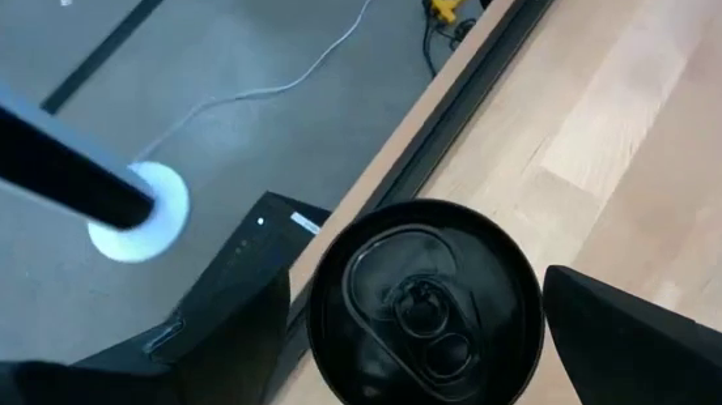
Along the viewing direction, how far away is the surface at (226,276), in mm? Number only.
663
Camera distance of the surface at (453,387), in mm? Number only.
95
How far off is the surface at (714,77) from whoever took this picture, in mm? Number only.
287
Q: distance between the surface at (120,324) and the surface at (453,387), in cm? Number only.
122.8
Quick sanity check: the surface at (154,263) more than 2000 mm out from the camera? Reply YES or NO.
NO
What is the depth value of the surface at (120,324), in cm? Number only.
109.9
